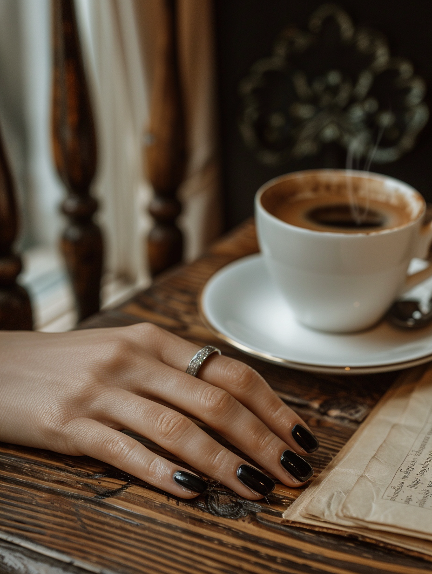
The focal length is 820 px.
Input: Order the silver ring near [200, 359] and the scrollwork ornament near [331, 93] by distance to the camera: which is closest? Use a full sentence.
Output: Looking at the silver ring near [200, 359] and the scrollwork ornament near [331, 93], the camera sits closer to the silver ring.
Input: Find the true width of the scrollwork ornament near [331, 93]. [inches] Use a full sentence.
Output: The scrollwork ornament near [331, 93] is approximately 6.4 in in width.
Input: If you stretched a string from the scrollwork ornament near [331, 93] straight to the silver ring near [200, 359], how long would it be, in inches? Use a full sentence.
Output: Taking depth into account, the scrollwork ornament near [331, 93] and the silver ring near [200, 359] are 17.8 in apart.
